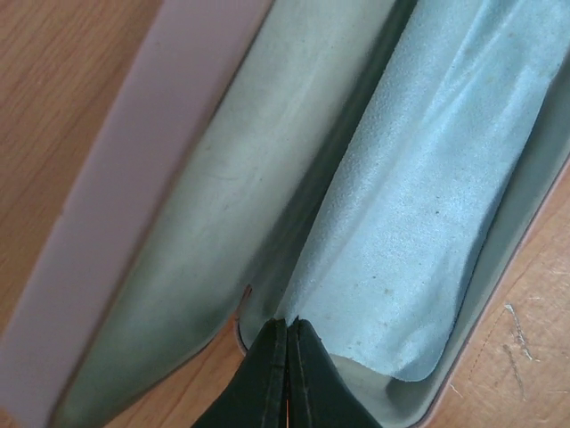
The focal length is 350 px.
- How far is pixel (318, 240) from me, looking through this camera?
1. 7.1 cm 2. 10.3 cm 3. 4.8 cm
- 2
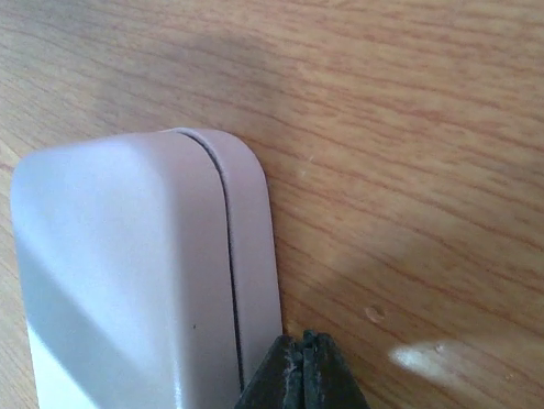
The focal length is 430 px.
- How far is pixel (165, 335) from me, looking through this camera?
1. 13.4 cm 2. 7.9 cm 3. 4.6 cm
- 2
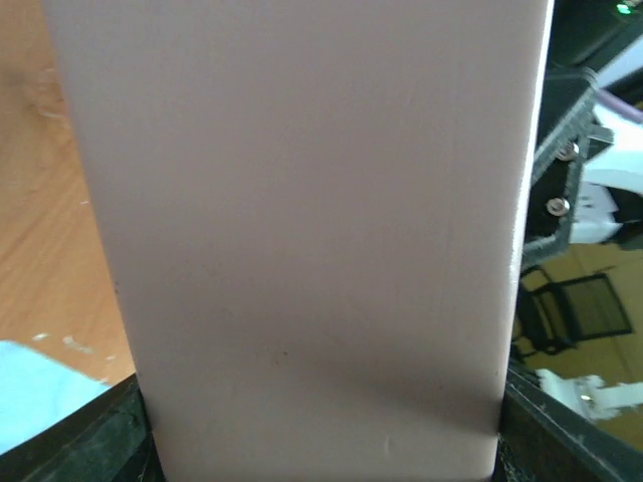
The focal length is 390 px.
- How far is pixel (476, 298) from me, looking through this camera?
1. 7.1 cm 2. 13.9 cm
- 1
